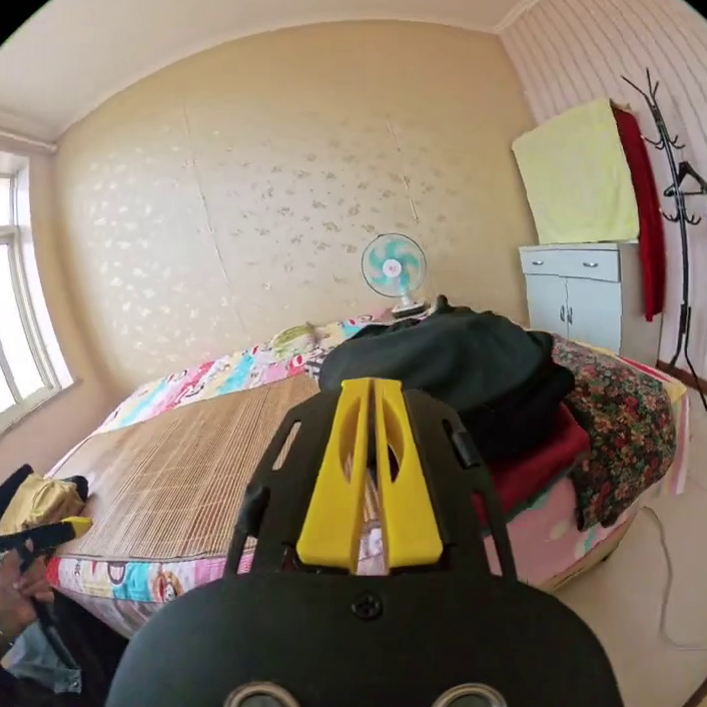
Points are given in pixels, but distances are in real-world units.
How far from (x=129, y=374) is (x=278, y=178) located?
1.863 m

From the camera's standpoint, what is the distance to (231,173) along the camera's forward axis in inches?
66.61

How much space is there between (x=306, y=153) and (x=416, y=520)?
2263mm

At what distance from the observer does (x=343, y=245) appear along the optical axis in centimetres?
193.8

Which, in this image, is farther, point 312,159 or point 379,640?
point 312,159

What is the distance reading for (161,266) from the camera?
1.749 meters

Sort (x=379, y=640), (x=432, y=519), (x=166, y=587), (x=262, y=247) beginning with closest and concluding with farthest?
1. (x=379, y=640)
2. (x=432, y=519)
3. (x=166, y=587)
4. (x=262, y=247)

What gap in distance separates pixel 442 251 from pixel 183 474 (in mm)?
2141

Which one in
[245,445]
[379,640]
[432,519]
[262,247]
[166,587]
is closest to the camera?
[379,640]

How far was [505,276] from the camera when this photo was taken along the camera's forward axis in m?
2.202

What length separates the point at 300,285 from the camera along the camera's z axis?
76.83 inches

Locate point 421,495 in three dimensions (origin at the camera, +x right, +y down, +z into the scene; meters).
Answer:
(0.018, 0.038, 0.067)

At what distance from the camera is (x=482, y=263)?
213.9 centimetres

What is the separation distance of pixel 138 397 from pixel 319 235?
168.1 centimetres

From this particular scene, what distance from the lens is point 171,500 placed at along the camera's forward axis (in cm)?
56.3

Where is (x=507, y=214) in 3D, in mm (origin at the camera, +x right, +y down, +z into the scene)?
(1284, -1224, 2054)

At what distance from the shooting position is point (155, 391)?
1.621m

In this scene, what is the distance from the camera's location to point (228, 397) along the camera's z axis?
3.827 ft

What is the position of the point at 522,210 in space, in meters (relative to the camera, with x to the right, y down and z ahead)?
(1.450, -1.302, 2.056)

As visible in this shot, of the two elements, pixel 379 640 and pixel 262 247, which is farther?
pixel 262 247

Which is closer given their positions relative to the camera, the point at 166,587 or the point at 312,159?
the point at 166,587

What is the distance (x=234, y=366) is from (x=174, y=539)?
130.5 centimetres

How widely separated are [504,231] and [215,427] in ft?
8.176
